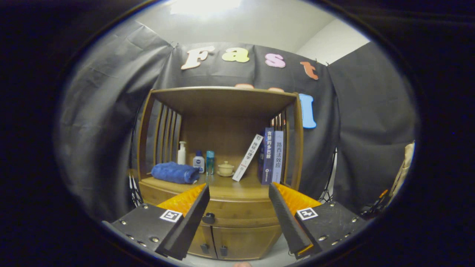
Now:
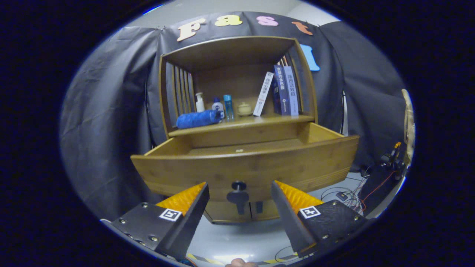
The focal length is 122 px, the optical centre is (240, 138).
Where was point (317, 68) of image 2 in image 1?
[313, 124]
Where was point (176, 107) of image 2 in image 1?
[154, 152]
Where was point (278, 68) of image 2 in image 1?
[269, 132]
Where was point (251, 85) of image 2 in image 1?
[239, 142]
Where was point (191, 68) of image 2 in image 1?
[182, 110]
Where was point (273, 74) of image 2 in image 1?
[262, 138]
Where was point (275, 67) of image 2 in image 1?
[266, 130]
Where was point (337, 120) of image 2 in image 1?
[323, 180]
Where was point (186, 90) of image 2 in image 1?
[170, 134]
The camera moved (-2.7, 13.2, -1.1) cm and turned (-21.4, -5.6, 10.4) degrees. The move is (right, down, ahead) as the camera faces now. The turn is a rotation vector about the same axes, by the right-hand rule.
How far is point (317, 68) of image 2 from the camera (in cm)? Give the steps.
In image 1: (313, 124)
Lens distortion: too large to triangulate
Estimated depth ~ 62.2 cm
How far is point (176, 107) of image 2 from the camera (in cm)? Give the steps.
In image 1: (154, 152)
Lens distortion: too large to triangulate
Estimated depth ~ 45.8 cm
